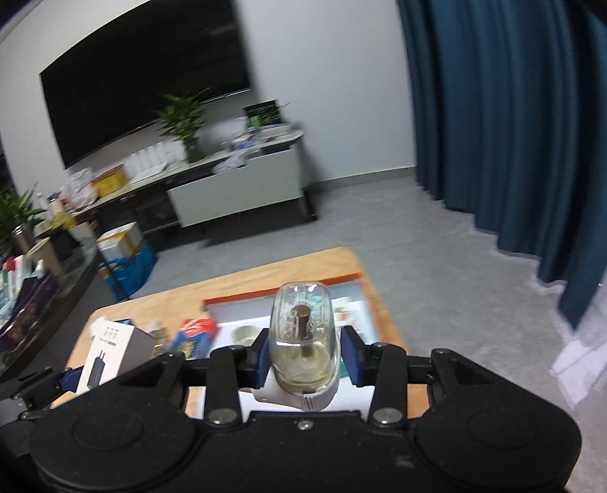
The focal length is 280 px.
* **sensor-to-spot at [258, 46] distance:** 115.2 centimetres.
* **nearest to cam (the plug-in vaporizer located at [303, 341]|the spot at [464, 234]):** The plug-in vaporizer located at [303, 341].
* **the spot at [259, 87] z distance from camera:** 129.8 centimetres.
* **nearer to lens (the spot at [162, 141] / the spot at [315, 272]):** The spot at [315, 272].
